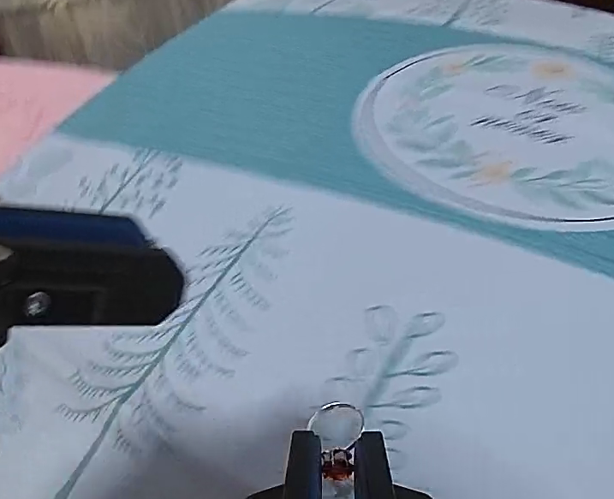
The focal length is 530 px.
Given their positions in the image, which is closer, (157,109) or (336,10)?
(157,109)

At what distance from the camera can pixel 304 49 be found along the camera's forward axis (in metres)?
0.393

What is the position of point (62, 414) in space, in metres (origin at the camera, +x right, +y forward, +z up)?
(-0.100, 0.188, -0.064)

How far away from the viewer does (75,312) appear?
0.096 metres

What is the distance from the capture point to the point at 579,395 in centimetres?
15.8

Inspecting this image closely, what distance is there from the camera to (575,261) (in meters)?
0.201

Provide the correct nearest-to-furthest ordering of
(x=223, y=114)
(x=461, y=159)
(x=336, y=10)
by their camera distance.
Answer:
(x=461, y=159) < (x=223, y=114) < (x=336, y=10)

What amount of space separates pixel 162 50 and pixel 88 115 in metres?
0.110

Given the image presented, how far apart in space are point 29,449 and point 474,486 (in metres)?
0.169

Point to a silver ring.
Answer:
(337,424)

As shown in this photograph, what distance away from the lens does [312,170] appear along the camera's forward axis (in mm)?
271

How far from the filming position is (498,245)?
21.4 cm

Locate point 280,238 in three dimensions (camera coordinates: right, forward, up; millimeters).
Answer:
(-12, 238, 5)

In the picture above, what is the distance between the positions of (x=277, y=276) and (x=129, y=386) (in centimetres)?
7.6

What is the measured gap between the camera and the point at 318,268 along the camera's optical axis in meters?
0.220

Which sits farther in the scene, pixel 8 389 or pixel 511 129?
pixel 511 129

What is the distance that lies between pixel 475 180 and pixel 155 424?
0.598 feet

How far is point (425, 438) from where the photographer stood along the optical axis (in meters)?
0.159
